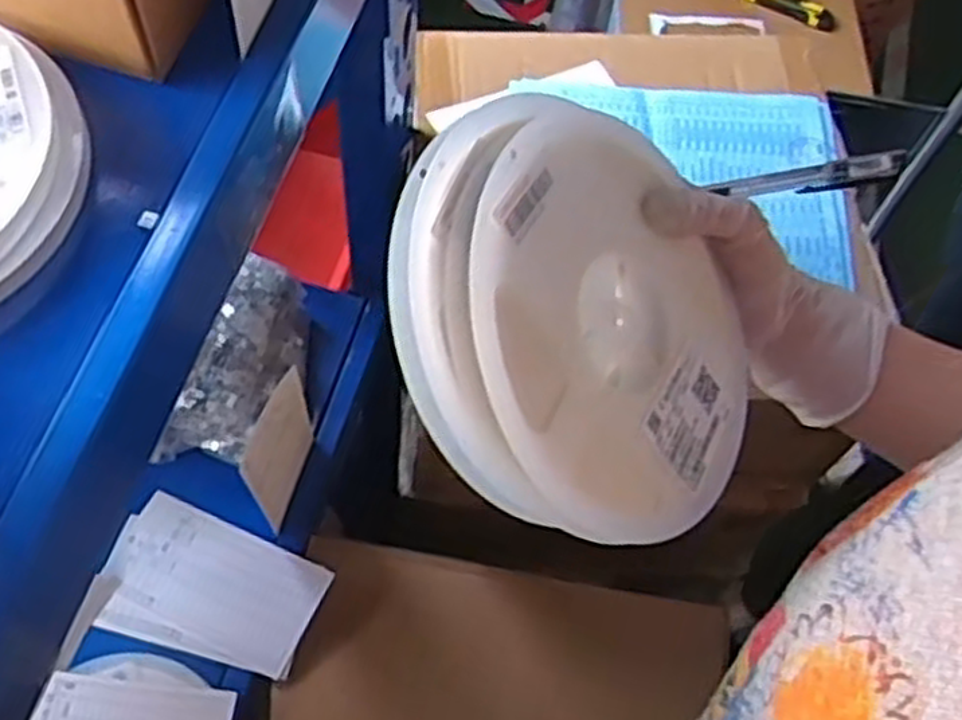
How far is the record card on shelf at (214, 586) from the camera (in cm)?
77.3
